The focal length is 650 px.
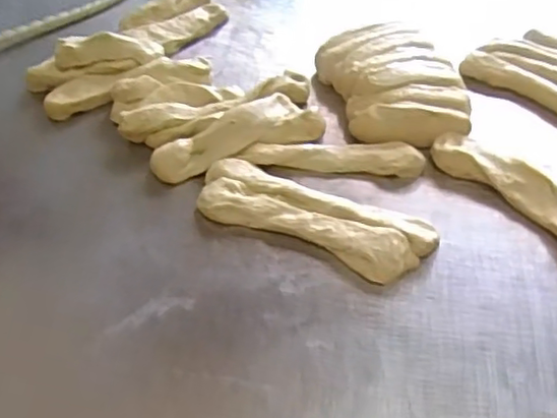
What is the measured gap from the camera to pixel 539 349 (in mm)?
470

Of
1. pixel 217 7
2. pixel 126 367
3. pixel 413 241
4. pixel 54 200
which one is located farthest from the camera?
pixel 217 7

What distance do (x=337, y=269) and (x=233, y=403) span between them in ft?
0.458

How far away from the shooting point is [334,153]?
0.601 metres

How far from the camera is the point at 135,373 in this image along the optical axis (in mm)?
466

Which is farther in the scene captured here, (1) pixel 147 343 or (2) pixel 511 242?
(2) pixel 511 242

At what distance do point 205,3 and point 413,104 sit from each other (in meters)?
0.332

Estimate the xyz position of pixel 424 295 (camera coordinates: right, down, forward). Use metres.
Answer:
(0.112, 0.067, 0.505)

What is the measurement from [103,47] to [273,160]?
239mm

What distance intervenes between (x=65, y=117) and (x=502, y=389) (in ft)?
1.585

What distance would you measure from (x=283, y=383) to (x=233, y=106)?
0.275 meters

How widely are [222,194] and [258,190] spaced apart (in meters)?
0.032

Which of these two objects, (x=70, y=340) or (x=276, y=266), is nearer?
(x=70, y=340)

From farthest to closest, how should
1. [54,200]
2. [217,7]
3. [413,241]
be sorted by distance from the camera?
[217,7] → [54,200] → [413,241]

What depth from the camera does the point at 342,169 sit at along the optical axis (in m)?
0.602

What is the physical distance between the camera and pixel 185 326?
49.1cm

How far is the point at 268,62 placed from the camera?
0.737 meters

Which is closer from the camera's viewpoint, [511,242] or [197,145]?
[511,242]

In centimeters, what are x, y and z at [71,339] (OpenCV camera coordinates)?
(-15.7, 9.9, 48.0)

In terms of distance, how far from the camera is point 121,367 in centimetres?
46.8

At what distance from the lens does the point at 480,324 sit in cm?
48.5

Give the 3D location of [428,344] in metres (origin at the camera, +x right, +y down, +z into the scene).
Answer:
(0.108, 0.098, 0.476)

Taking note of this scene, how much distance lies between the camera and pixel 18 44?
764mm
